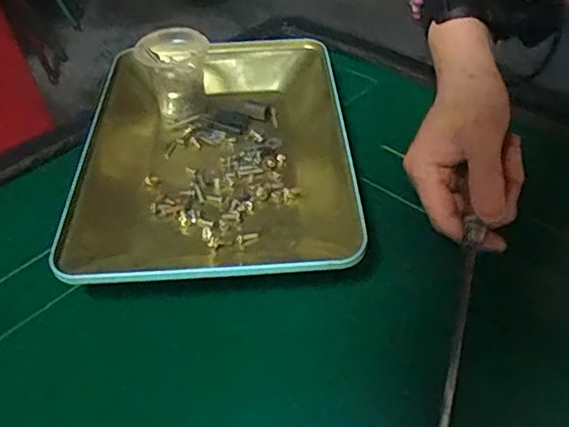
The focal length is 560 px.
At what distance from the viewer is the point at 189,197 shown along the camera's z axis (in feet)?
1.458

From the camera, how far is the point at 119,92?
0.535 meters

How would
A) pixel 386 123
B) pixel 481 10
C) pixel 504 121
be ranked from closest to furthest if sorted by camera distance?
pixel 504 121 < pixel 481 10 < pixel 386 123

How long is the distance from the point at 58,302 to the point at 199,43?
0.851 feet

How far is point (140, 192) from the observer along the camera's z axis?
0.461m

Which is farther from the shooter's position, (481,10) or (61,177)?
(61,177)

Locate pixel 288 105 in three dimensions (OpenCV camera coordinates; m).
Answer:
(0.003, -0.102, 0.527)

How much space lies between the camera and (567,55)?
0.608 metres

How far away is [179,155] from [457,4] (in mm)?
256

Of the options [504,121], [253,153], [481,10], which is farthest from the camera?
[253,153]

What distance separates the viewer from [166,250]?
41.1 cm

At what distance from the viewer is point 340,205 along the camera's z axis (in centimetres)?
41.8

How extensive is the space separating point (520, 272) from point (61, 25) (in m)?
2.093

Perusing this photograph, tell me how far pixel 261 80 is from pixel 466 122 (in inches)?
9.59

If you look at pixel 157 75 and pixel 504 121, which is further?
pixel 157 75

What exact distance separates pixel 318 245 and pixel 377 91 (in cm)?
21.8

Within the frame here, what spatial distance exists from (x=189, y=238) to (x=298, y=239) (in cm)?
8.3

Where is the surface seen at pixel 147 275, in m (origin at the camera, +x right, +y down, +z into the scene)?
(-0.086, 0.039, 0.350)

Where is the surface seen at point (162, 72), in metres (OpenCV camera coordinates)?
(-0.109, -0.127, 0.502)

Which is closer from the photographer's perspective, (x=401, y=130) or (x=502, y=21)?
(x=502, y=21)

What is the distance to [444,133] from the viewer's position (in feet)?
1.276

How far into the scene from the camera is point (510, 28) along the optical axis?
0.418 m

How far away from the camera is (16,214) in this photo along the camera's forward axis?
0.501 metres
